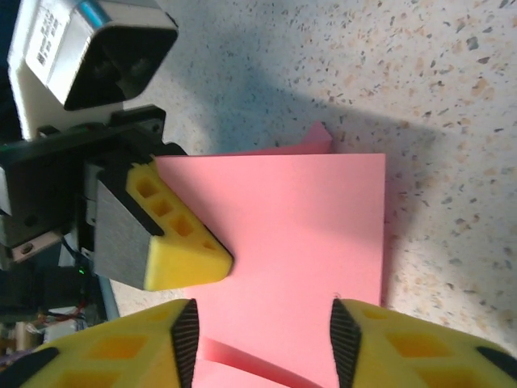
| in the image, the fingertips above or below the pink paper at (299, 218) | Below. |
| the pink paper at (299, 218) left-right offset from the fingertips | Right by 1.4 cm. |
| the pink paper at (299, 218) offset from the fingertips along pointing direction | 3.7 cm. |
